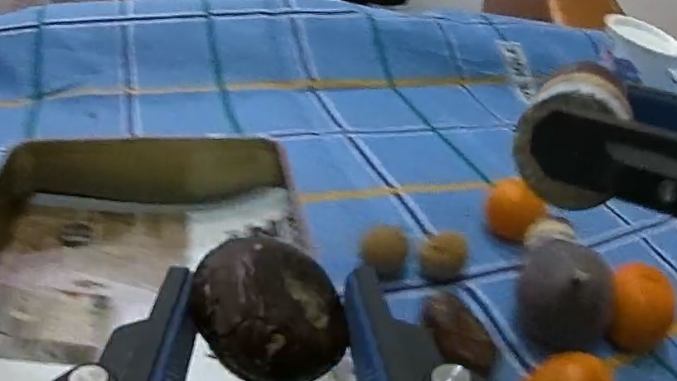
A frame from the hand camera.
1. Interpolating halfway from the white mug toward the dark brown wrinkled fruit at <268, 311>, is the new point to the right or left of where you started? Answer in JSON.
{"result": "left"}
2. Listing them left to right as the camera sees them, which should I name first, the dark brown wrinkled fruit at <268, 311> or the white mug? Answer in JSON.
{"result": "the dark brown wrinkled fruit"}
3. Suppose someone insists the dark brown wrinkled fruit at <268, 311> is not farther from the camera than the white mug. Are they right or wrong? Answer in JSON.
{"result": "right"}
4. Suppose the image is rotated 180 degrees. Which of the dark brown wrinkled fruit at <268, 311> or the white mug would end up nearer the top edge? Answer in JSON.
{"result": "the dark brown wrinkled fruit"}
